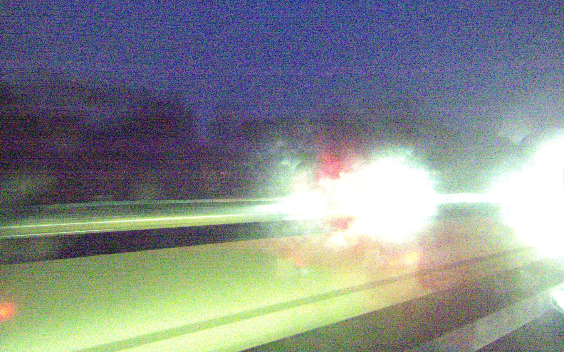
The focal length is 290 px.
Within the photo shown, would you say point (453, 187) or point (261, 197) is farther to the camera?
point (453, 187)

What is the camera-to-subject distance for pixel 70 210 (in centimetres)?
2321

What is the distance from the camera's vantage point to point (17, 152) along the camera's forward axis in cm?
2933

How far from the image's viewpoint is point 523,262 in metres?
5.29

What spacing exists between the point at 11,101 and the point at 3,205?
1286 cm

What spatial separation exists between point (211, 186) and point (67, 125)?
17.0m

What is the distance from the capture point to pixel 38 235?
1072 cm

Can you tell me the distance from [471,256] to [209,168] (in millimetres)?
34233

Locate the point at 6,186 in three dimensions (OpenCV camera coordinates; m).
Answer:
(-22.60, 0.67, 23.57)

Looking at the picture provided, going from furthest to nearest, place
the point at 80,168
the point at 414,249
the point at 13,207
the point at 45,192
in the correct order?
the point at 80,168, the point at 45,192, the point at 13,207, the point at 414,249

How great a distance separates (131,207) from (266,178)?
18399 millimetres

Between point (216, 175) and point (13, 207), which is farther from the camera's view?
point (216, 175)

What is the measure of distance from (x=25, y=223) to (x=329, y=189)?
34.4 metres

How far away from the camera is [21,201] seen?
2284 centimetres

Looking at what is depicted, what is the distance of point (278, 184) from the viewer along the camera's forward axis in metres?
39.3

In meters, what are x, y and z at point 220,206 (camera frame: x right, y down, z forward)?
(-5.72, 2.47, 25.98)

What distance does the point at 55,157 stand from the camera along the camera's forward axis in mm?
31193

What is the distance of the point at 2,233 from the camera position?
1036 centimetres

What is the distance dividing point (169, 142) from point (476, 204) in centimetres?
3116

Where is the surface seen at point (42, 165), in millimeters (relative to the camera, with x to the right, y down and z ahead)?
(-24971, -1215, 29849)

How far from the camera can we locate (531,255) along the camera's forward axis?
5580mm

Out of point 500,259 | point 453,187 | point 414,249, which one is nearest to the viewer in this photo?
point 414,249

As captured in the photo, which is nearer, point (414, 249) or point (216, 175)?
point (414, 249)
